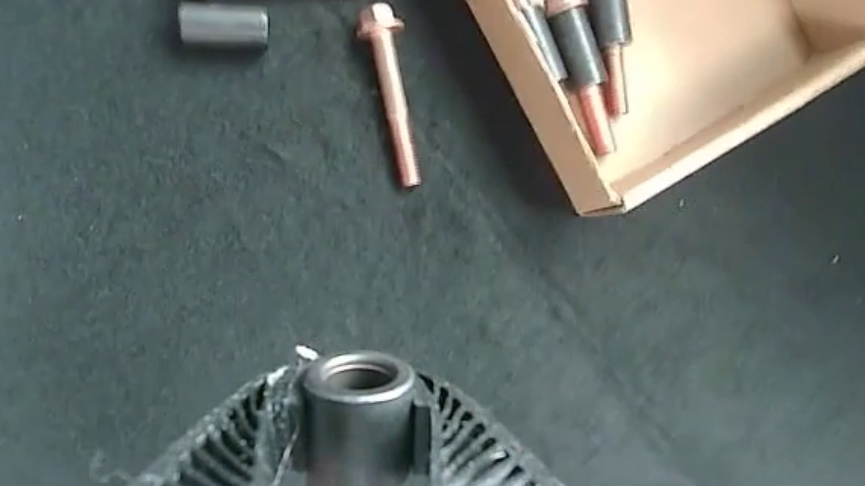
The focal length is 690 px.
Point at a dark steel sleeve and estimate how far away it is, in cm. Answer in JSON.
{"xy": [358, 394], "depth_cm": 11.8}
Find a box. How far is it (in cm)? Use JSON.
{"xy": [749, 12], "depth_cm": 34.1}
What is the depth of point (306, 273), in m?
0.30
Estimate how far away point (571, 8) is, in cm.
30.7
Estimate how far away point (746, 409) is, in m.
0.35
